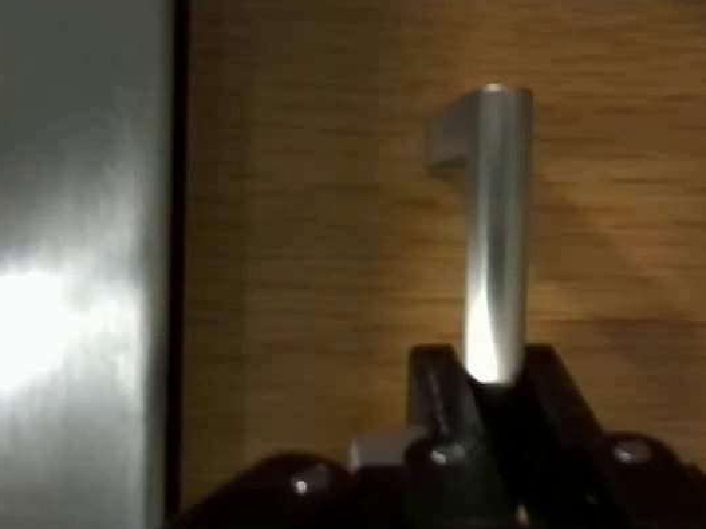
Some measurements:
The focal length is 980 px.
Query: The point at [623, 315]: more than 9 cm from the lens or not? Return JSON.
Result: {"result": true}
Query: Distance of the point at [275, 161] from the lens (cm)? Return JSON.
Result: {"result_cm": 18}
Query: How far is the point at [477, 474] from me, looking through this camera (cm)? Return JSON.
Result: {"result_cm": 12}
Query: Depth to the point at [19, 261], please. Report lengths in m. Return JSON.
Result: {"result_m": 0.15}
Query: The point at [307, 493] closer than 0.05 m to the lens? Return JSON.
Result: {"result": false}
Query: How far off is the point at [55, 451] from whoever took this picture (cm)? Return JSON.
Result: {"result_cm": 15}
